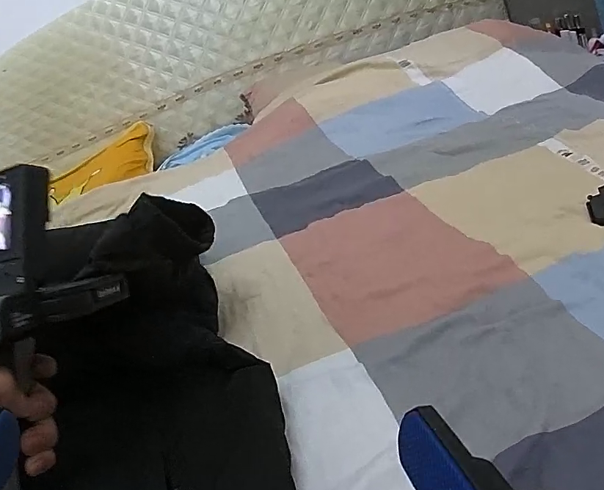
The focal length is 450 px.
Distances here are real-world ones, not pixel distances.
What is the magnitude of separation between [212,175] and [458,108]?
18.85 inches

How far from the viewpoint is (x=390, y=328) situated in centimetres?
37.1

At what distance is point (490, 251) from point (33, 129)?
1203 mm

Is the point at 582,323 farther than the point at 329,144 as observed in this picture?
No

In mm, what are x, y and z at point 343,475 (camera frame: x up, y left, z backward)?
(-142, -31, -257)

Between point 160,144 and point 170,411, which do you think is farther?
point 160,144

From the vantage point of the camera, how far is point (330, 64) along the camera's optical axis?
1.058 m

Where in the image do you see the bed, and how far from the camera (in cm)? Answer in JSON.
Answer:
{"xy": [470, 264], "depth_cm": 41.5}

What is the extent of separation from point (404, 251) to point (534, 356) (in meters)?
0.196

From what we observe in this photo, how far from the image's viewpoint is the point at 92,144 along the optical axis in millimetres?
1132

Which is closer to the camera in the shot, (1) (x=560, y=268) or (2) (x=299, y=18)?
(1) (x=560, y=268)

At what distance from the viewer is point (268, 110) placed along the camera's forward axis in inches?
36.92

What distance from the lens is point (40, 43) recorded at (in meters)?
1.004

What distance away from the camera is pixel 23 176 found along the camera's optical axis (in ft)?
0.743

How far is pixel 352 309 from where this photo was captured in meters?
0.409

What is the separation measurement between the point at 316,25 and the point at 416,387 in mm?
1001

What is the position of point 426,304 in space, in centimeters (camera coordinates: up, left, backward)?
(-5.0, -11.1, -38.5)

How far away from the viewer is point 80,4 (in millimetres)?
986
